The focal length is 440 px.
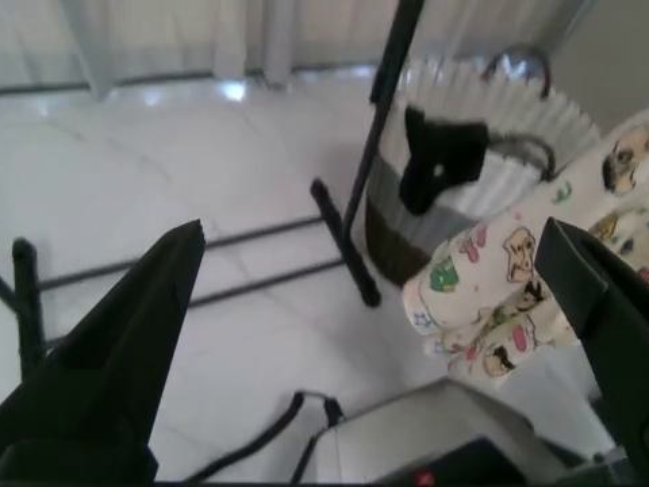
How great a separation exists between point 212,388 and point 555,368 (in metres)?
0.801

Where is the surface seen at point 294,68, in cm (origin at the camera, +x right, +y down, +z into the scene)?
(-10.4, -60.8, 152.7)

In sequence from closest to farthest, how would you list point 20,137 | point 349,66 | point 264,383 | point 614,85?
point 264,383 → point 20,137 → point 614,85 → point 349,66

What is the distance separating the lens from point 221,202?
3.832 ft

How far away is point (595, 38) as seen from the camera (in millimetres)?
1399

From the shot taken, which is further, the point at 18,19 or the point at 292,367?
the point at 18,19

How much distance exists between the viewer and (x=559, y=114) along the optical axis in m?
0.916

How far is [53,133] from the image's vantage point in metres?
1.208

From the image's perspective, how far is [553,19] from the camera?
170.9cm

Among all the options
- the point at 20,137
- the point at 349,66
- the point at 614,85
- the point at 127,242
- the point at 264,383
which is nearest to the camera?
the point at 264,383

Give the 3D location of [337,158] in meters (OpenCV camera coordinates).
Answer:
(0.041, -0.257, 1.341)

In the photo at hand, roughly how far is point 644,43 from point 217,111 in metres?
1.299

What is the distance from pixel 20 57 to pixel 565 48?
1.703 meters

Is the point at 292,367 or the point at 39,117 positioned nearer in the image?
the point at 292,367

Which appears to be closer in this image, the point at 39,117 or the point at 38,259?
the point at 38,259

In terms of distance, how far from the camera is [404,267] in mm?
1022

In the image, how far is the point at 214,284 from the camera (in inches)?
40.20

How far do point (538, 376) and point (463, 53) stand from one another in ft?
4.435

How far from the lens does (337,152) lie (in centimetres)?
136.1

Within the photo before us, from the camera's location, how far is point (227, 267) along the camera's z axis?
1.053 m

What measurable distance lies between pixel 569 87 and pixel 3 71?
1.755m

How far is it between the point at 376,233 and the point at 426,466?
54.5 cm

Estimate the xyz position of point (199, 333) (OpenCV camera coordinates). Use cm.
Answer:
(-26.7, 19.4, 94.4)
